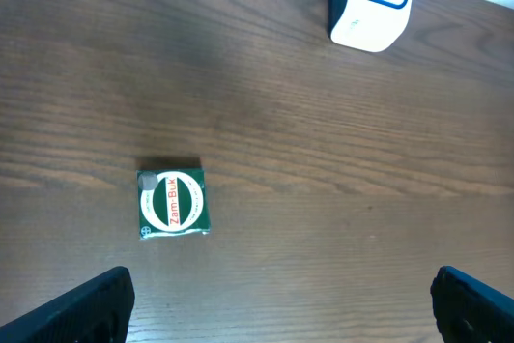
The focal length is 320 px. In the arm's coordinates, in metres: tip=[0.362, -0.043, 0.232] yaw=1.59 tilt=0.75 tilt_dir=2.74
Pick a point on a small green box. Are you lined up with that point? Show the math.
Small green box: at (173, 204)
Where the gripper would land if lowered straight down: (192, 253)
Error right in the picture ≈ -0.023 m
Error up in the picture ≈ 0.045 m
Picture right, in the arm's axes = (cos(yaw), sin(yaw)) = (cos(1.59), sin(1.59)) = (-0.019, 1.000)
Picture up, in the arm's axes = (-sin(yaw), cos(yaw)) = (-1.000, -0.019)
Move = error right × picture right + error up × picture up = -0.023 × (-0.019, 1.000) + 0.045 × (-1.000, -0.019) = (-0.045, -0.024) m
Target = tip + move = (0.362, -0.043) + (-0.045, -0.024) = (0.317, -0.067) m
Distance to move = √((-0.045)² + (-0.024)²) = 0.051 m
Lined up (within 0.02 m)? 0.051 ≥ 0.02, so no
